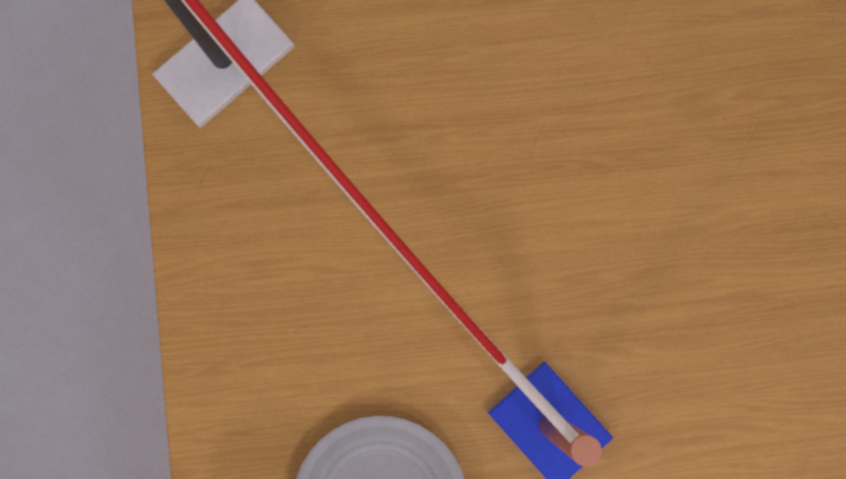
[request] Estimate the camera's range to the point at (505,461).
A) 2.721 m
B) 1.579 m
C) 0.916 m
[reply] C) 0.916 m
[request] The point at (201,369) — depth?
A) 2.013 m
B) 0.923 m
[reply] B) 0.923 m
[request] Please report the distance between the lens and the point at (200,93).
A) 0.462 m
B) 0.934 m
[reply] B) 0.934 m
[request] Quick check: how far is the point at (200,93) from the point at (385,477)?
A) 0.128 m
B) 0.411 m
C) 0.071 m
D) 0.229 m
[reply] B) 0.411 m
